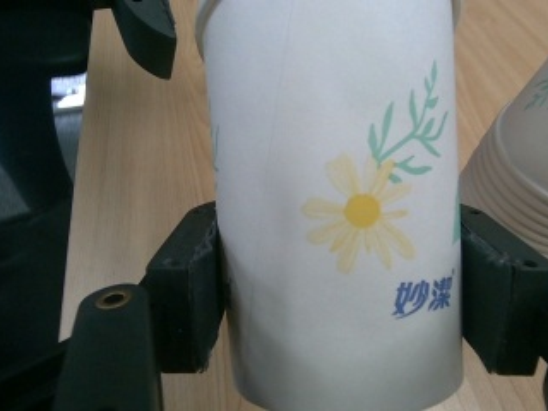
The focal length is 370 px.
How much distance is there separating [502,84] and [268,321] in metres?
0.344

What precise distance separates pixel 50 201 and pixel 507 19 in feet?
1.930

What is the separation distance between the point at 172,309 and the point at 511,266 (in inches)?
2.53

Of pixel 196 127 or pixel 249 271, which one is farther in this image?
pixel 196 127

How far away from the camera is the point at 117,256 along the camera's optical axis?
240mm

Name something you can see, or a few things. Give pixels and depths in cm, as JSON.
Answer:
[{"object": "white paper cup", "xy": [339, 196], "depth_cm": 6.8}]

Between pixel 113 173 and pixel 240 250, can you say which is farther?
pixel 113 173

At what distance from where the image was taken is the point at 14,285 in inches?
11.72

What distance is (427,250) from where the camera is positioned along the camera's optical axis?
0.071 m

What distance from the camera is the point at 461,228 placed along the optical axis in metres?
0.084

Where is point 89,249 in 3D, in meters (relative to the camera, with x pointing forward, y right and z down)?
(0.243, -0.116, 0.028)

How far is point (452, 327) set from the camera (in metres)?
0.078

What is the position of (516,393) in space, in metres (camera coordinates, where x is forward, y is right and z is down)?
(0.184, 0.126, 0.097)

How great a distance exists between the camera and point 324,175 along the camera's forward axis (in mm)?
68

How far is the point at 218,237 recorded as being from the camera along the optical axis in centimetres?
8.6

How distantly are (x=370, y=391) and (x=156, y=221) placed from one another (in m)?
0.206

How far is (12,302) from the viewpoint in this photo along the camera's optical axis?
0.289 m

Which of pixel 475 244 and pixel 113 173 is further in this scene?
pixel 113 173
